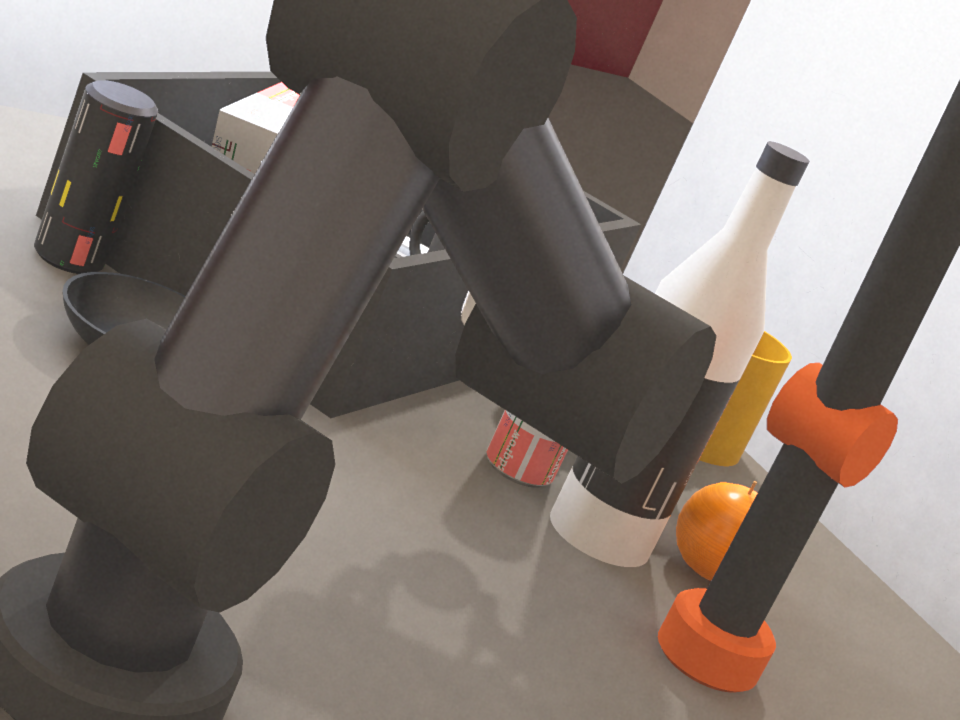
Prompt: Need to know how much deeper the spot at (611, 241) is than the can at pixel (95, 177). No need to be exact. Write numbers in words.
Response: twenty-five centimetres

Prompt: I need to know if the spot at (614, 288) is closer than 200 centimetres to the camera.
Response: yes

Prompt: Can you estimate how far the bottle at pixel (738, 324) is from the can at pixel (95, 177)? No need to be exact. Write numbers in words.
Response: forty-six centimetres

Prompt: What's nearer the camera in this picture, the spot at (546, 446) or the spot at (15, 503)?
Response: the spot at (15, 503)

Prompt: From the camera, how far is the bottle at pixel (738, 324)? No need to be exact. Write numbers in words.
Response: one hundred sixteen centimetres

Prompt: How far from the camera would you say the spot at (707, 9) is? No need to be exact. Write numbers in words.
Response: six hundred one centimetres

